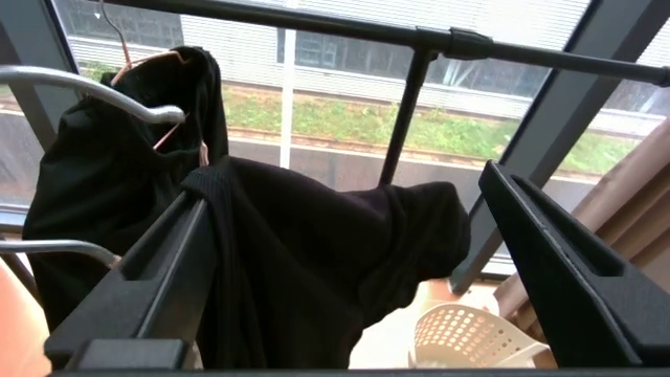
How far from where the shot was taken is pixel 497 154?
1.316 metres

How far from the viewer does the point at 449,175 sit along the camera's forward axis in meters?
1.425
